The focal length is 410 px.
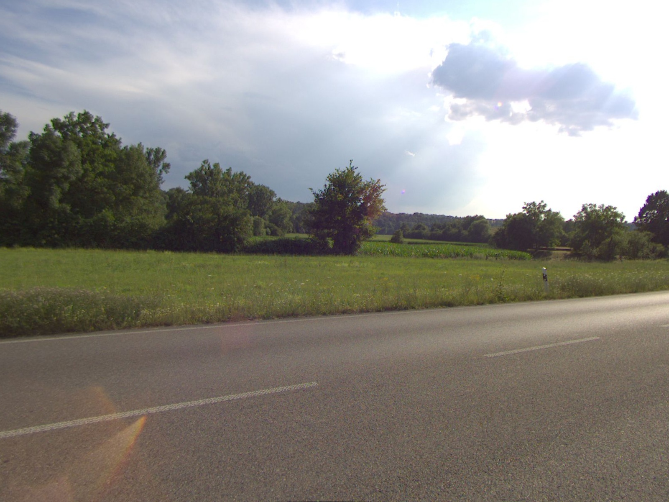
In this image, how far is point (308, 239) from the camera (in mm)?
41271

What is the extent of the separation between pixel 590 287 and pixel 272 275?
498 inches

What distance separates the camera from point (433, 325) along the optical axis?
7998mm

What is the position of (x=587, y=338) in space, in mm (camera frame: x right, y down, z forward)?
(4464, 1484, 7319)

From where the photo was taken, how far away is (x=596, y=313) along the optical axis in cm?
1036

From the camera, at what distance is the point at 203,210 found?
129ft

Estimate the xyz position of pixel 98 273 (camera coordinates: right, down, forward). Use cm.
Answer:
(-722, 67, 1247)

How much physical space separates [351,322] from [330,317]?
0.70 m

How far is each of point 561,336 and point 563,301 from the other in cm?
597

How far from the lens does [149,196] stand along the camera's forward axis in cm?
4183

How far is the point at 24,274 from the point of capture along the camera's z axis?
12317 mm

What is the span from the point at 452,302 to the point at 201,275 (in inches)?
310

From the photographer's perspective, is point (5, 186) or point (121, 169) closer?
point (5, 186)

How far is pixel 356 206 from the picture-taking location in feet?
137

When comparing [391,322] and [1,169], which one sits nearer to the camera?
[391,322]

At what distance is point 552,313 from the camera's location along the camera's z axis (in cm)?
1023

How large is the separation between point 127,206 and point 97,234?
12.7ft

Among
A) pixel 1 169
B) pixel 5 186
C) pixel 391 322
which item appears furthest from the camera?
pixel 1 169

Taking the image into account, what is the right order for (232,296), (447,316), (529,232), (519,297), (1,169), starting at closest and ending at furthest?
(447,316)
(232,296)
(519,297)
(1,169)
(529,232)

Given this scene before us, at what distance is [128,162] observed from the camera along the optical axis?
39617mm

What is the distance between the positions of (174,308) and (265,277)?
6.33m

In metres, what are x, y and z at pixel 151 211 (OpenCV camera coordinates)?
(-17.92, -3.73, 40.04)
